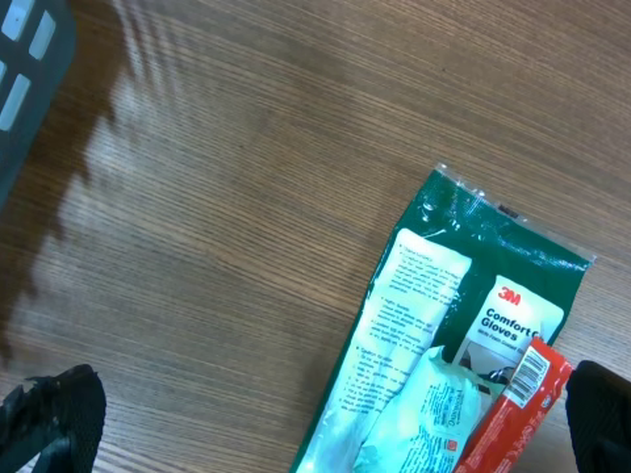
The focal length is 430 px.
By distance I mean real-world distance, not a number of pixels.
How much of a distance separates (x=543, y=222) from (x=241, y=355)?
22.2 cm

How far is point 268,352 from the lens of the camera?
0.269m

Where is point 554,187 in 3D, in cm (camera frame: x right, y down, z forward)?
(16.7, -3.4, 28.6)

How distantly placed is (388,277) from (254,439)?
132 mm

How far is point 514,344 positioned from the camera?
26.7 centimetres

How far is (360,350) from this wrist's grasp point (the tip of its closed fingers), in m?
0.167

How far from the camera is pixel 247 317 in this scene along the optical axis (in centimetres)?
26.8

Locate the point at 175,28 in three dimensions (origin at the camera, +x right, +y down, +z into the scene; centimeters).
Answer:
(-8.4, -12.5, 26.2)

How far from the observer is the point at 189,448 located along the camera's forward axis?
26.6cm

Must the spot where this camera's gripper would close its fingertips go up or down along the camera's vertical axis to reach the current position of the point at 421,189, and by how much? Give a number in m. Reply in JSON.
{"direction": "up", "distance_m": 0.063}

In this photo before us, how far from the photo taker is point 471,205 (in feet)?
0.877

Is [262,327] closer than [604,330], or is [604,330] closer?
[262,327]

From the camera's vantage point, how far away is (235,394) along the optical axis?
26.8 cm

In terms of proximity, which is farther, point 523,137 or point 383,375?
point 523,137

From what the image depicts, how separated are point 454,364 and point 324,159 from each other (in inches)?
6.08

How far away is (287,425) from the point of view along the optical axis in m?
0.271

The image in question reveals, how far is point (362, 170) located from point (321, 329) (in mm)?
105

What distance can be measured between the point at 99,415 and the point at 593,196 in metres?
0.320

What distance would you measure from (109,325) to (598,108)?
35.5 cm

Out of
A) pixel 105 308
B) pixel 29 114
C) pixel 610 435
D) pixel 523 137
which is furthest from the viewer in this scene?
pixel 523 137

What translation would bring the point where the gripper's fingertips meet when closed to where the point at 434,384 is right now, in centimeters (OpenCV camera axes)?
(6.0, 4.9, 13.8)

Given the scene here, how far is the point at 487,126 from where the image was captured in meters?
0.281

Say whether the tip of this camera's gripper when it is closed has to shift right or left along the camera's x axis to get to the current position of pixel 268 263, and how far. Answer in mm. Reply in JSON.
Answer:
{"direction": "left", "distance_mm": 34}

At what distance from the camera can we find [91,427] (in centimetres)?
9.2

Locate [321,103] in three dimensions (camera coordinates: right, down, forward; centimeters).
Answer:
(0.4, -8.4, 27.1)

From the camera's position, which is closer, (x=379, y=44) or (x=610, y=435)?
(x=610, y=435)

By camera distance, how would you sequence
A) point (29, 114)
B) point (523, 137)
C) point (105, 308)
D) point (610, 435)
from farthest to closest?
point (523, 137) → point (105, 308) → point (29, 114) → point (610, 435)
